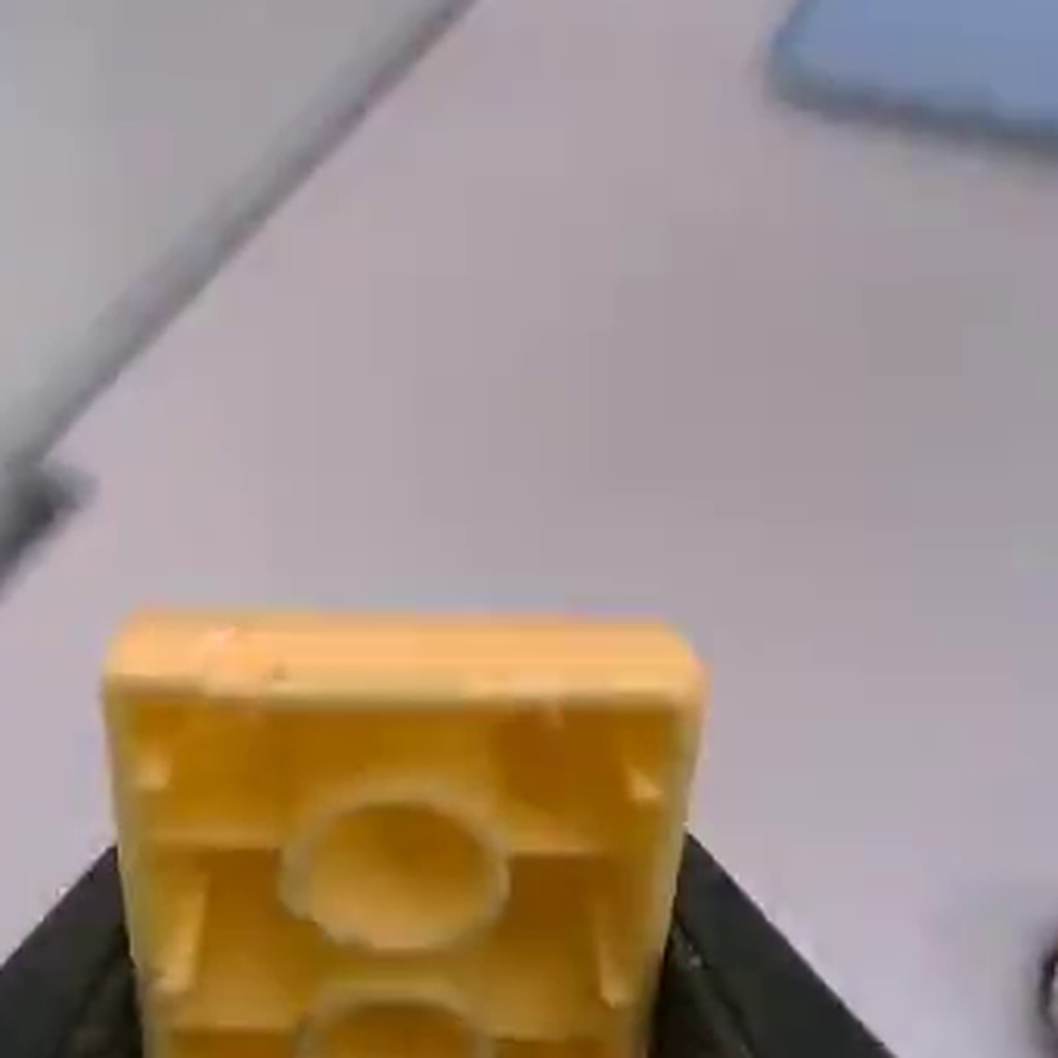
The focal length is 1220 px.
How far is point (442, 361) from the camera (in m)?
0.470
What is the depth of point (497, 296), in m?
0.492
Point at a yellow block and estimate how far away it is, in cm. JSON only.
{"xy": [404, 829], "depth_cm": 7.0}
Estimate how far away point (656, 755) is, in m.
0.067
